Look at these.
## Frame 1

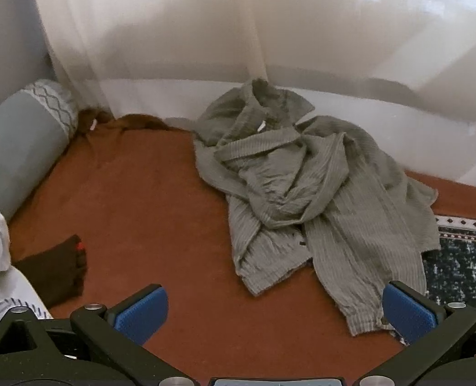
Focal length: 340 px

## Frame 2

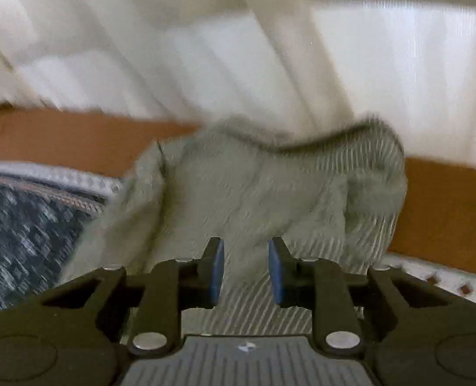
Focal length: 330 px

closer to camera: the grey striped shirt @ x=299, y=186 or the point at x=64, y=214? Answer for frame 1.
the grey striped shirt @ x=299, y=186
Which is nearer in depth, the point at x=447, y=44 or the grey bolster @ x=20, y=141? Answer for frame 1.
the point at x=447, y=44
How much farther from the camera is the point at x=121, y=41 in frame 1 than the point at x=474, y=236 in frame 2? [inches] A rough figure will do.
16 inches
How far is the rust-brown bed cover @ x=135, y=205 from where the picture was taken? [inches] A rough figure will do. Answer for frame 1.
about 19 inches
